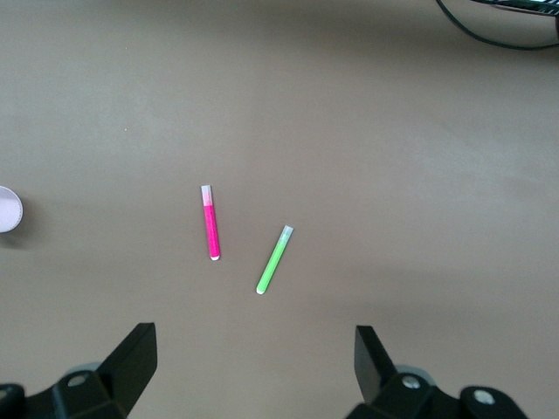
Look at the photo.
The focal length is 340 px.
Between the magenta pen at (210, 223) and the green pen at (274, 259), the distance is 12.9 cm.
The estimated depth of the magenta pen at (210, 223) from the camera is 59.1 cm.
In this image, the depth of the green pen at (274, 259) is roughly 60.0 cm.
